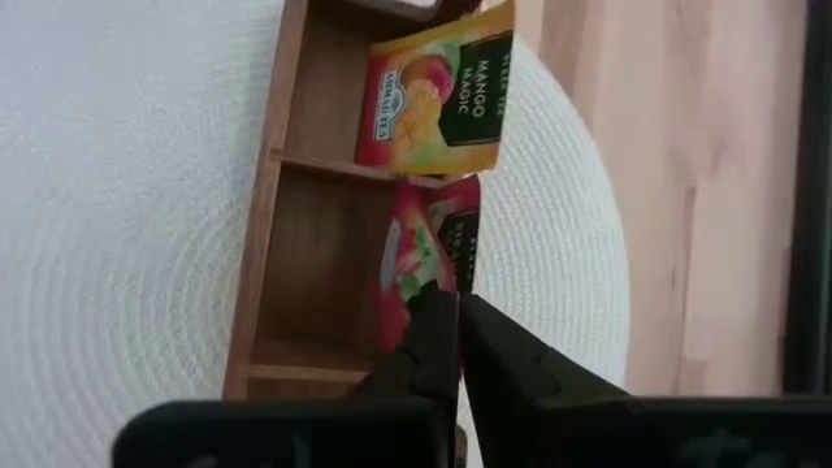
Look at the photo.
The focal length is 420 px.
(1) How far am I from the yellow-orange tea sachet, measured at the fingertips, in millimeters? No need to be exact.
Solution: 90 millimetres
